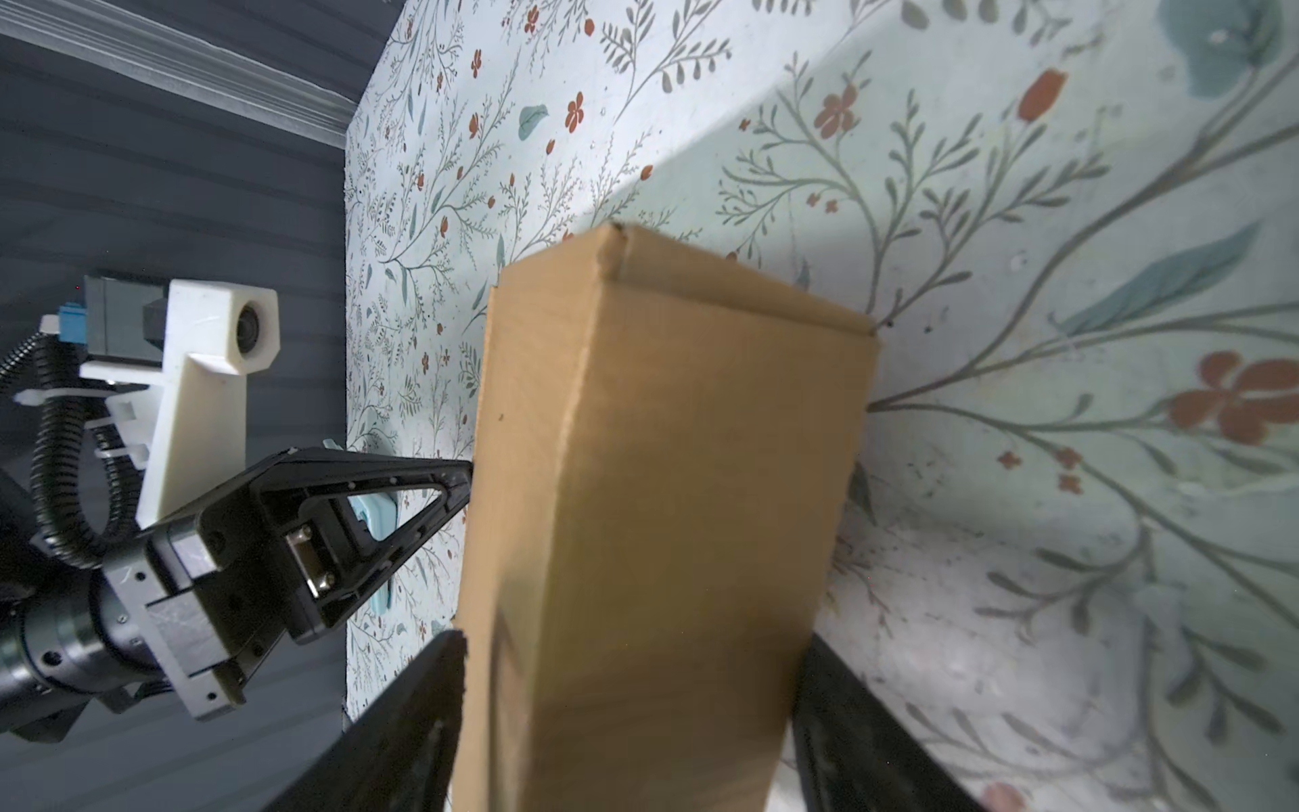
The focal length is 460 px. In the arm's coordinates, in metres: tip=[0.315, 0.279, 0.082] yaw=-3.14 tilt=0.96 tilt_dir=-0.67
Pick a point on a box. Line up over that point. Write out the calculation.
Box: pixel (678, 381)
Spot straight below the gripper: (632, 658)
Offset right in the image ≈ 0.027 m
Offset up in the image ≈ 0.052 m
Image right, in the arm's axes = (cos(yaw), sin(yaw)) = (cos(-3.14), sin(-3.14)) = (-1.000, -0.002)
Image up, in the arm's axes = (-sin(yaw), cos(yaw)) = (0.002, -1.000)
Move = offset right × image right + offset up × image up = 0.027 × (-1.000, -0.002) + 0.052 × (0.002, -1.000) = (-0.027, -0.052) m
Target = tip + move = (0.315, 0.279) + (-0.027, -0.052) = (0.288, 0.227) m
Distance to move = √((-0.027)² + (-0.052)²) = 0.059 m
Lined up before moving (within 0.02 m)? 0.059 ≥ 0.02, so no
